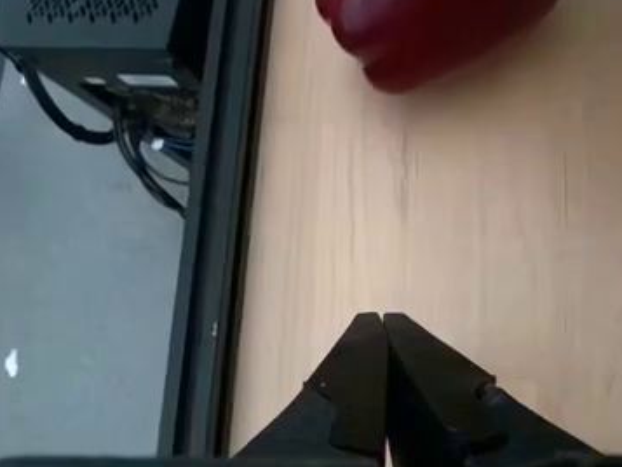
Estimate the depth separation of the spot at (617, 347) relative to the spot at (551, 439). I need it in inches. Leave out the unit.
4.9
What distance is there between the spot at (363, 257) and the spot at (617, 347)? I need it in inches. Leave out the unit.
3.7
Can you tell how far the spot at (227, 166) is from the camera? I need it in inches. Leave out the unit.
8.8
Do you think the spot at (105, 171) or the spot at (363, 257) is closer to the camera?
spot at (363, 257)
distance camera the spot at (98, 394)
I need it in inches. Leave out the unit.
47.1
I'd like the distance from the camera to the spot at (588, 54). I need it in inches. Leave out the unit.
8.3
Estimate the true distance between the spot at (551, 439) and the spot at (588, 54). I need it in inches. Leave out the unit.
7.6
